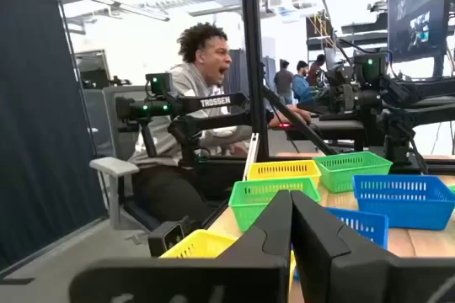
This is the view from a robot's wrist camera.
Robot, how far forward along the gripper's axis is the yellow basket at pixel 204,244 from your fingertips?
A. 38.6 centimetres B. 19.6 centimetres

B

Which direction along the image's vertical axis must the gripper shift to point at the yellow basket at pixel 204,244?
A. down B. up

A

Give me the side offset to the yellow basket at pixel 204,244, measured from the fingertips.
A. left: 9.2 centimetres B. right: 9.2 centimetres

A

